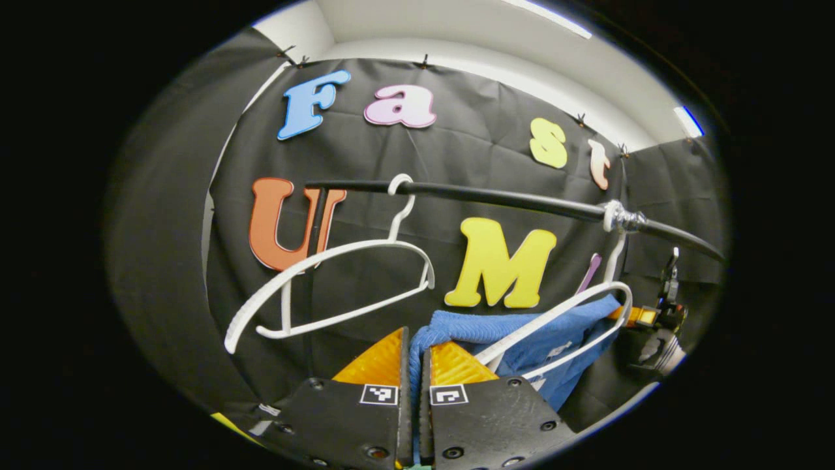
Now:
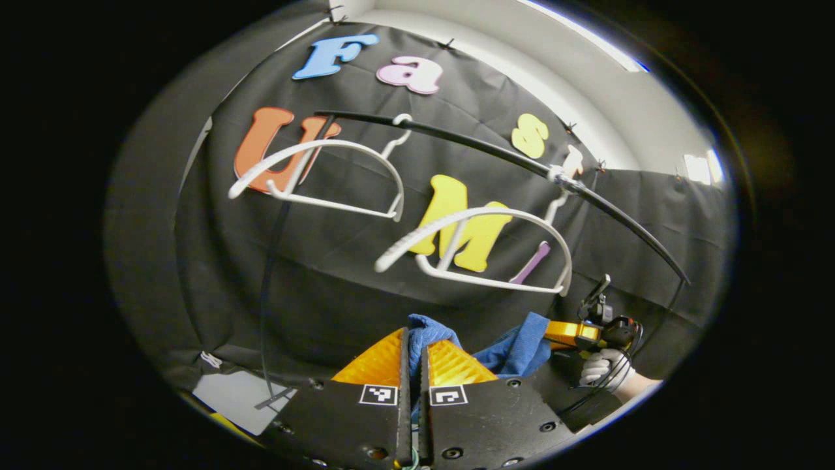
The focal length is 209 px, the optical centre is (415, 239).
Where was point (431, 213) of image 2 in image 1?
[469, 263]
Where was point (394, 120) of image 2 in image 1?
[391, 185]
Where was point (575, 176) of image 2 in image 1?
[606, 172]
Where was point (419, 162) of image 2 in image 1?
[442, 209]
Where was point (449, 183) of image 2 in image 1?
[480, 225]
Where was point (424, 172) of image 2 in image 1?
[451, 220]
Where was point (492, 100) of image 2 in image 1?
[496, 113]
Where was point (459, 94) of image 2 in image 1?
[460, 117]
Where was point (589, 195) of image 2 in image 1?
[651, 231]
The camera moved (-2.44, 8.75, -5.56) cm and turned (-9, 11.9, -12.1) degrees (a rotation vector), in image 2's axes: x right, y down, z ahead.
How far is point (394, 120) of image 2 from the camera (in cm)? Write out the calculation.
Same point in image 1: (391, 185)
Lens distortion: too large to triangulate
Depth by eye ≈ 25.3 cm
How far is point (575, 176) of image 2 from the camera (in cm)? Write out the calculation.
Same point in image 1: (606, 172)
Lens distortion: too large to triangulate
Depth by eye ≈ 74.5 cm
